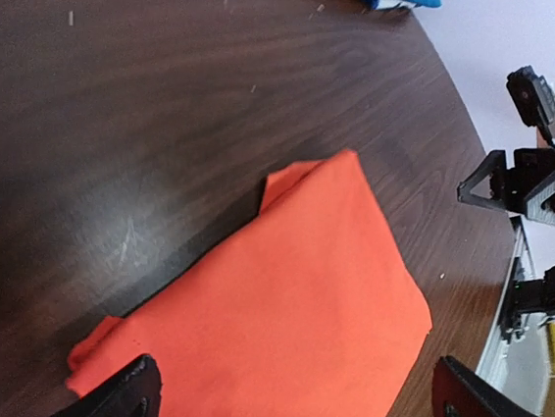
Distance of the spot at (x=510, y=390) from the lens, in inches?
Roughly 18.3 inches.
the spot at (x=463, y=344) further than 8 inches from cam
yes
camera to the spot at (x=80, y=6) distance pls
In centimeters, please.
Looks like 18.8 centimeters.
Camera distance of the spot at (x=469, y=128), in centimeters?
About 56.0 centimeters from the camera.
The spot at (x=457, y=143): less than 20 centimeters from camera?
no
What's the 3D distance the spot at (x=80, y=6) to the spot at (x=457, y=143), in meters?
About 0.550 meters apart.
